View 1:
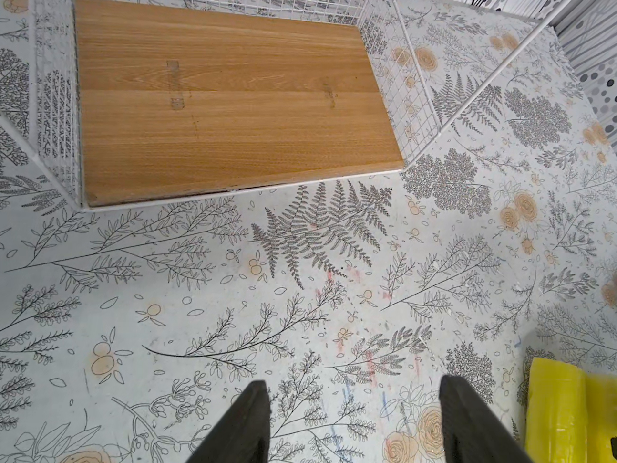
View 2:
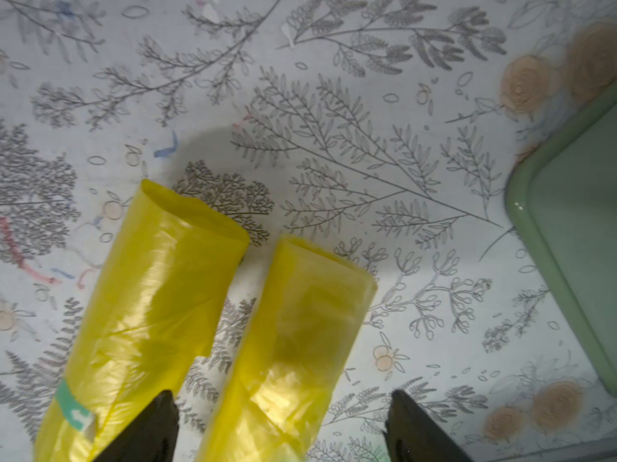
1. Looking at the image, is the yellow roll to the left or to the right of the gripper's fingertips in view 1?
Right
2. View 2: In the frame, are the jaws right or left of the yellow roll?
Right
